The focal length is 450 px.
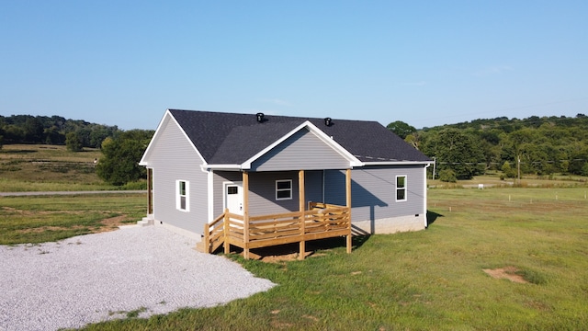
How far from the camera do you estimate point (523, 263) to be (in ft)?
46.3

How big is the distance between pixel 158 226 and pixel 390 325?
1376 cm

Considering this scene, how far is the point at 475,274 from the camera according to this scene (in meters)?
12.8

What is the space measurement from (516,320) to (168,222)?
46.4ft

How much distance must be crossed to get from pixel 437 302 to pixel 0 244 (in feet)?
48.6

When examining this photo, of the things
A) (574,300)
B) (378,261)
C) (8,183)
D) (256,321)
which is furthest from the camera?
(8,183)

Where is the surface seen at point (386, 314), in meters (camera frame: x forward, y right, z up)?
(9.34, 1.93, -3.12)

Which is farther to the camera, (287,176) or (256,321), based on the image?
(287,176)

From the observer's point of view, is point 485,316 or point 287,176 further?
point 287,176

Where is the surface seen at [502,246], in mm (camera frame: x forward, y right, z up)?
(16812, 7831, -3060)

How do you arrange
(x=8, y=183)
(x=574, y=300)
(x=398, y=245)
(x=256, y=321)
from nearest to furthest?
(x=256, y=321) < (x=574, y=300) < (x=398, y=245) < (x=8, y=183)

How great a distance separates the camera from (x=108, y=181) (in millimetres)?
54000

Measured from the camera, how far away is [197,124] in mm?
18000

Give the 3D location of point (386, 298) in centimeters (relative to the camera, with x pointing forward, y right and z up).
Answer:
(1048, 217, -311)

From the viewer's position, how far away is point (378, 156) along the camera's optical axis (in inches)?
798

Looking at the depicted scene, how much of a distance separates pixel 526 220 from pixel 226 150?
1840cm

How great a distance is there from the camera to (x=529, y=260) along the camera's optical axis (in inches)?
572

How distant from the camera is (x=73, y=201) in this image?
3178 cm

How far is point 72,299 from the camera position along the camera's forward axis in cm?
994

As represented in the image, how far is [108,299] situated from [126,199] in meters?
27.0

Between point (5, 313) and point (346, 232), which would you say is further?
point (346, 232)

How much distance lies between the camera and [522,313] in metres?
9.61

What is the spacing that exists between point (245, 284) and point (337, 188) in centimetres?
812
